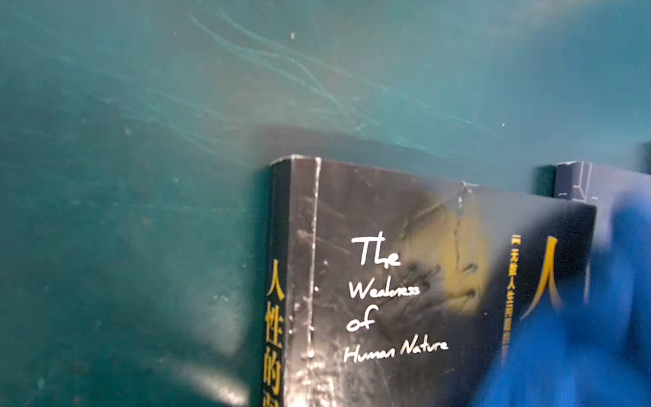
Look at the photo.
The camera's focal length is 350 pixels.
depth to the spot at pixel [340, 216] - 9 cm.
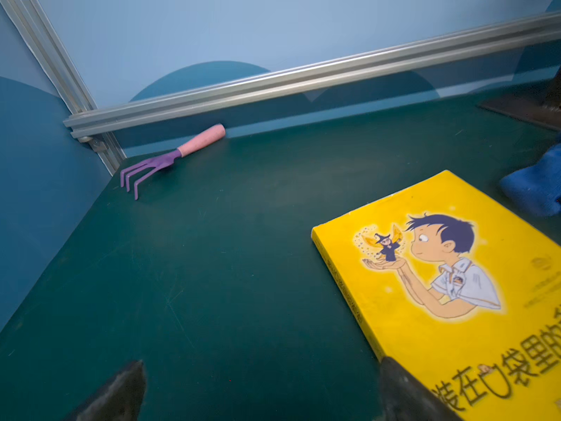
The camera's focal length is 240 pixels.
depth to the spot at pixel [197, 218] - 29 cm.
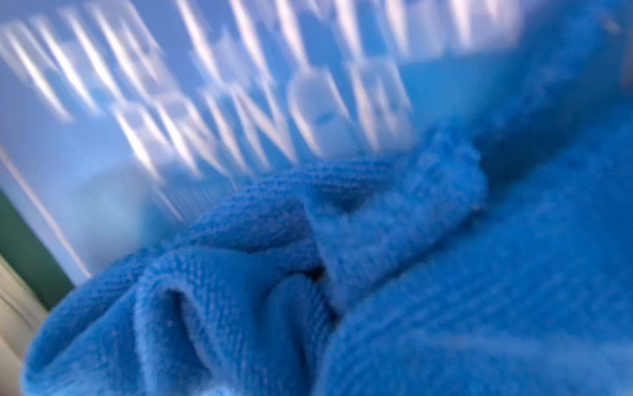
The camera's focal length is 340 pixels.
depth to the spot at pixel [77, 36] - 7 cm.
